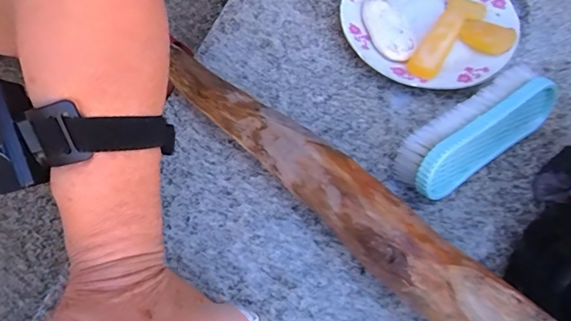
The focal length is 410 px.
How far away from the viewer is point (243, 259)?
32.4cm

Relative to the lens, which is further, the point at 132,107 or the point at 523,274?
the point at 523,274

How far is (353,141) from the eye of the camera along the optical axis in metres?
0.368

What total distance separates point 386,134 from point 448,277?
14.5cm

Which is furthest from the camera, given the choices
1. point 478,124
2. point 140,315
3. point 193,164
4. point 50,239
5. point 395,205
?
point 50,239

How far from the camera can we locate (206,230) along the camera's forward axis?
333mm

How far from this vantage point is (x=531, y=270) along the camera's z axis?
11.67 inches

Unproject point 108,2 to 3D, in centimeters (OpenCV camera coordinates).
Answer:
(-9.8, -8.8, 23.0)

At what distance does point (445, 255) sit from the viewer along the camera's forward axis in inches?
10.65

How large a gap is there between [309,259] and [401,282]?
7.8 cm

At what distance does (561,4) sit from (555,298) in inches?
13.13

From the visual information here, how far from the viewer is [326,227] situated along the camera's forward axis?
33.3cm

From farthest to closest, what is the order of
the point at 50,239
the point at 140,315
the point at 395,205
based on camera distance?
1. the point at 50,239
2. the point at 395,205
3. the point at 140,315

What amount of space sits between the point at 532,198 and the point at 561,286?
8.9 centimetres

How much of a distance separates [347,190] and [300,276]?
0.261 ft

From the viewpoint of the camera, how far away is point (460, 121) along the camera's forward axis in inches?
13.04

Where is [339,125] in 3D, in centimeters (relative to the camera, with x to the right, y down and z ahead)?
(5.0, -3.2, 37.5)

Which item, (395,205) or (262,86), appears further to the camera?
(262,86)

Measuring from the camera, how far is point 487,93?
1.148 ft

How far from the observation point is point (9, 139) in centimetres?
25.8

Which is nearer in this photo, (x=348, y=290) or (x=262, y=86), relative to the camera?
(x=348, y=290)

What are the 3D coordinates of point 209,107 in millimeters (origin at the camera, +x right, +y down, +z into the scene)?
(-64, -45, 350)

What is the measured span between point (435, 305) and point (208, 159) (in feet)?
0.692
